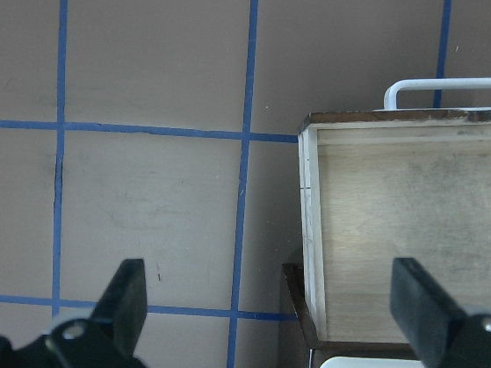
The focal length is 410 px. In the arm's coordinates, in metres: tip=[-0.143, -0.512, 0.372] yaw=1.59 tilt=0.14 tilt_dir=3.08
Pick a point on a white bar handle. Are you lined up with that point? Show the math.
White bar handle: pixel (490, 82)
Where the gripper would land: (251, 172)
Error right in the image ≈ 0.228 m
Error up in the image ≈ 0.096 m
Image right, in the arm's axes = (cos(yaw), sin(yaw)) = (cos(1.59), sin(1.59)) = (-0.019, 1.000)
Image up, in the arm's axes = (-sin(yaw), cos(yaw)) = (-1.000, -0.019)
Move = error right · image right + error up · image up = 0.228 · (-0.019, 1.000) + 0.096 · (-1.000, -0.019) = (-0.100, 0.226) m
New position = tip + move = (-0.143, -0.512) + (-0.100, 0.226) = (-0.243, -0.286) m
Distance to move = √((-0.100)² + 0.226²) = 0.247 m
Lined up (within 0.02 m)? 0.247 ≥ 0.02, so no
